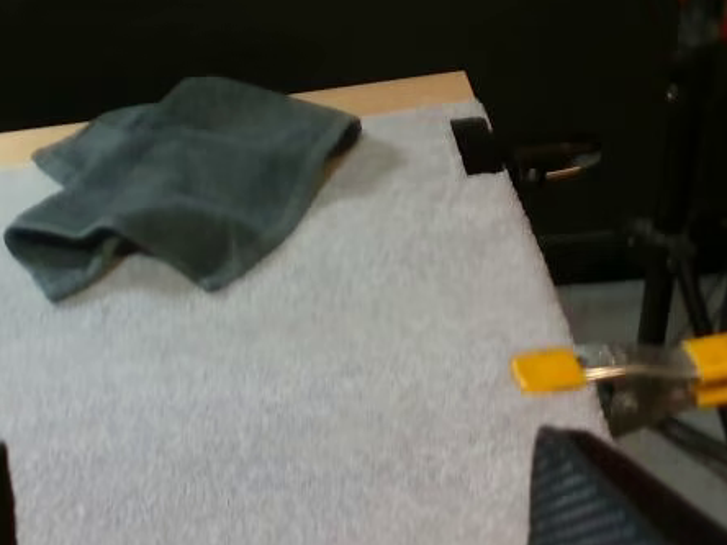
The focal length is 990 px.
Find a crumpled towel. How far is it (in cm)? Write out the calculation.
Location: (192, 177)
Endpoints: (19, 263), (356, 118)
Size in pixels = √((356 − 19)² + (263 − 118)²) = 367 px
Physical size ≈ 26.2 cm
Depth = focal length × physical size ÷ size in pixels = 990 × 26.2 ÷ 367 = 70.7 cm
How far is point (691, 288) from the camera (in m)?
1.191
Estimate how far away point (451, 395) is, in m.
0.554
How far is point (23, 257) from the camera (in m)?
0.678
